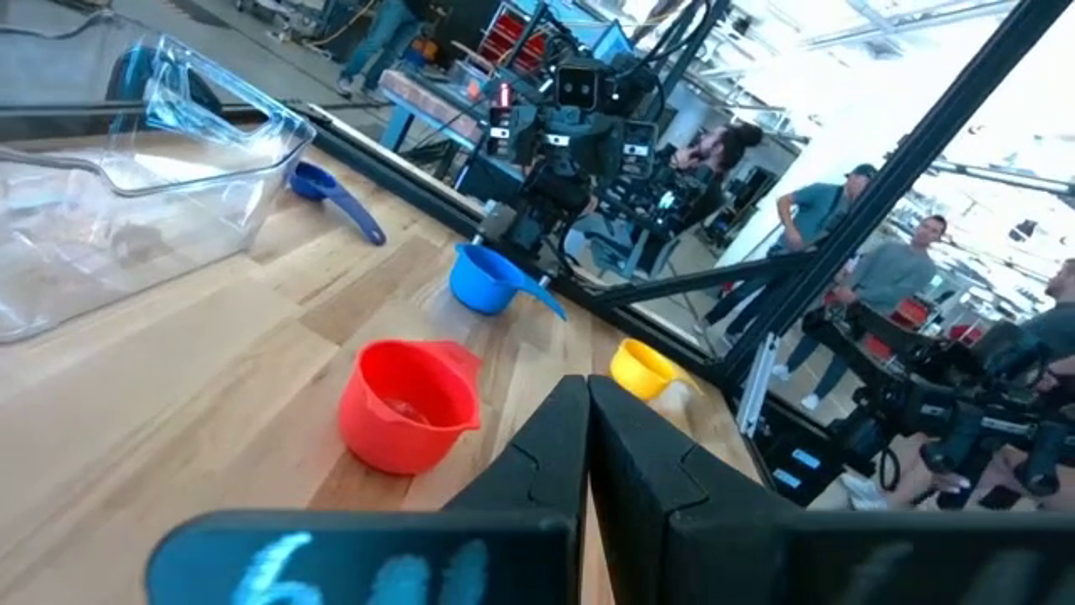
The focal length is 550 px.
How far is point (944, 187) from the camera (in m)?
3.82
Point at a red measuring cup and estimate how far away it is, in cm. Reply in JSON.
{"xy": [382, 427], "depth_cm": 29.7}
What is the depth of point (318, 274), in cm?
46.6
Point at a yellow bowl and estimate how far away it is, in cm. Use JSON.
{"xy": [644, 370], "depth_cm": 60.2}
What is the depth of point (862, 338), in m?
0.95
